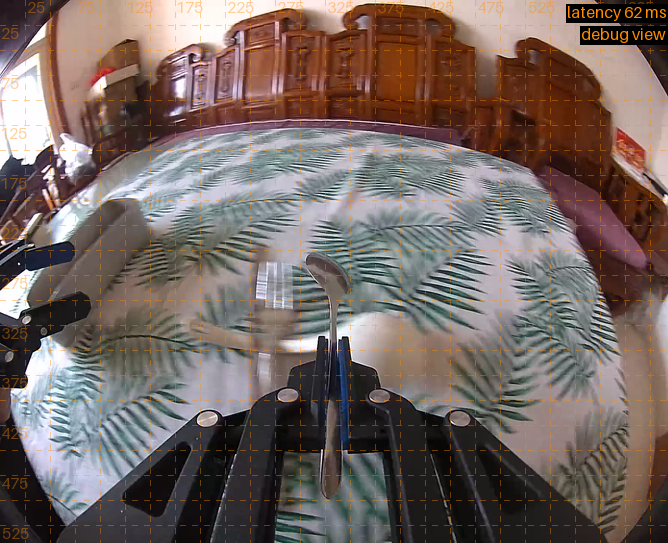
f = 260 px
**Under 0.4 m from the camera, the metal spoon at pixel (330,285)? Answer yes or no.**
yes

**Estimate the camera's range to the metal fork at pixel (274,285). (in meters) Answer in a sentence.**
The photo places the metal fork at pixel (274,285) at a depth of 0.21 m.

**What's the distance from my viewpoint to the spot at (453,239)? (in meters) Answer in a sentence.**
The range from the camera to the spot at (453,239) is 0.25 m.

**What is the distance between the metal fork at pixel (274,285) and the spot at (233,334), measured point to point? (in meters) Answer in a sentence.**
The metal fork at pixel (274,285) and the spot at (233,334) sit about 0.06 m from each other.

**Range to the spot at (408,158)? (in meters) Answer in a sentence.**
From the lens, the spot at (408,158) is about 0.40 m away.

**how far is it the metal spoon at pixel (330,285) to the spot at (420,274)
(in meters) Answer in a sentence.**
The distance from the metal spoon at pixel (330,285) to the spot at (420,274) is 0.10 m.

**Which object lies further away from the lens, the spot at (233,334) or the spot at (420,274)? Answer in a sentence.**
Ranking the spot at (233,334) and the spot at (420,274) by depth, the farther comes out as the spot at (420,274).

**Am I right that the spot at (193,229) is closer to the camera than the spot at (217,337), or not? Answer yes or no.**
no

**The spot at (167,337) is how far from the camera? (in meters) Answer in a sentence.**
In camera coordinates, the spot at (167,337) has a depth of 0.18 m.

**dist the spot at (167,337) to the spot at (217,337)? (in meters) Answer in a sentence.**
Taking depth into account, the spot at (167,337) and the spot at (217,337) are 0.05 m apart.

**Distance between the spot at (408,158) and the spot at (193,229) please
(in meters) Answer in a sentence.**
Measured point to point, the spot at (408,158) and the spot at (193,229) are 0.36 m apart.

